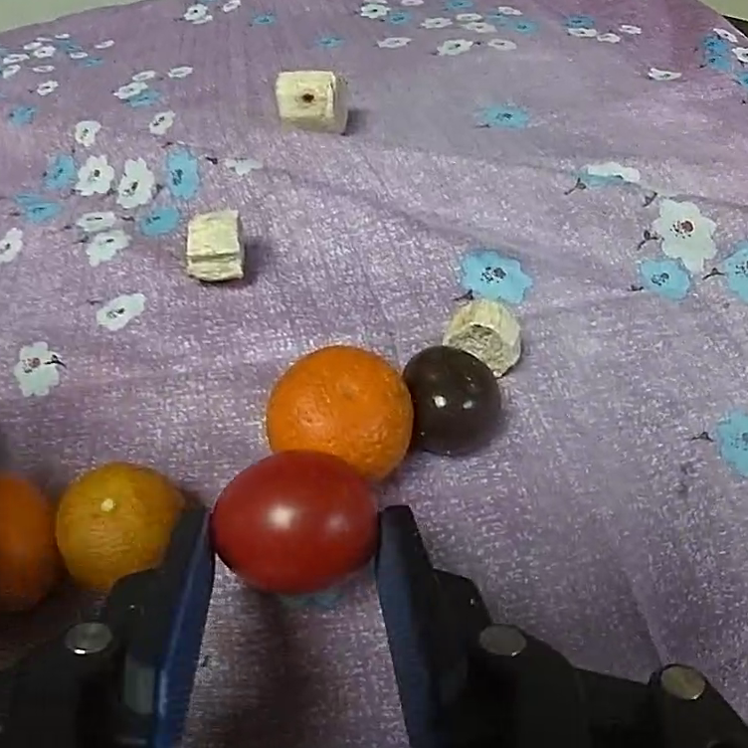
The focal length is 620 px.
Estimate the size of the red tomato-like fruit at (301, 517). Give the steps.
Physical size ≈ 3.0 cm
Opposite edges: (227, 565), (363, 479)
Size in pixels = sqrt((363 - 227)^2 + (565 - 479)^2) = 161 px
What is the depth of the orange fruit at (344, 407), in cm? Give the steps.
Physical size ≈ 3.2 cm
Opposite edges: (274, 387), (411, 427)
Size in pixels = sqrt((411 - 274)^2 + (427 - 387)^2) = 143 px
Distance = focal length * physical size / size in pixels = 620 * 3.2 / 143 = 13.9 cm
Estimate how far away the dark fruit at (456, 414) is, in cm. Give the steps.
Physical size ≈ 2.6 cm
Opposite edges: (446, 345), (462, 454)
Size in pixels = sqrt((462 - 446)^2 + (454 - 345)^2) = 110 px
Distance = focal length * physical size / size in pixels = 620 * 2.6 / 110 = 14.7 cm
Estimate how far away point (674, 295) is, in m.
0.168
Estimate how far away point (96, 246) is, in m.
0.222
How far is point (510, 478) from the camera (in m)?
0.139
